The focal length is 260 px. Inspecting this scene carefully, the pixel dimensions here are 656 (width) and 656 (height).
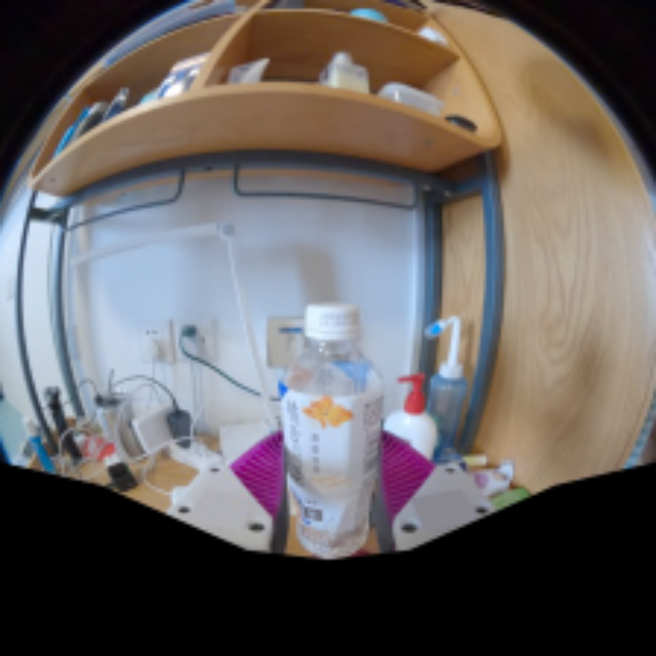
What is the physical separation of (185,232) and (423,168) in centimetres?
40.1

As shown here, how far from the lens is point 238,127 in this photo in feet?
0.733

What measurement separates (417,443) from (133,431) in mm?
460

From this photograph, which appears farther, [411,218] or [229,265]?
[411,218]

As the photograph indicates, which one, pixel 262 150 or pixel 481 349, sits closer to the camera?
pixel 262 150

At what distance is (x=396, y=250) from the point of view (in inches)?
20.12

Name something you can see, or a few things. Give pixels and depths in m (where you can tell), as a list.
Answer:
- red nozzle (414, 402): 0.303 m
- wall socket (177, 347): 0.423 m
- wooden shelf (279, 118): 0.218 m
- clear plastic water bottle (329, 434)

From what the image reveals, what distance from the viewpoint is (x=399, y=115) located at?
0.692 feet

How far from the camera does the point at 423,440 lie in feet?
0.962

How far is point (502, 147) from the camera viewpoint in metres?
0.261

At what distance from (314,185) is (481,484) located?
0.608 m

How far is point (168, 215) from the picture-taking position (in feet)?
1.252

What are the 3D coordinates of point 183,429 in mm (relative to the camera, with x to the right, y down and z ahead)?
(-246, 172, 352)

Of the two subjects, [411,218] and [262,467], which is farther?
[411,218]

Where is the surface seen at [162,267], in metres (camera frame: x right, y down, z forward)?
(-0.313, -0.110, 0.396)

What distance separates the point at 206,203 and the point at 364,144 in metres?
0.301

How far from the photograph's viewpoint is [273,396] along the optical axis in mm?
461

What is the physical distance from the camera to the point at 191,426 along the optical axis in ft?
1.194
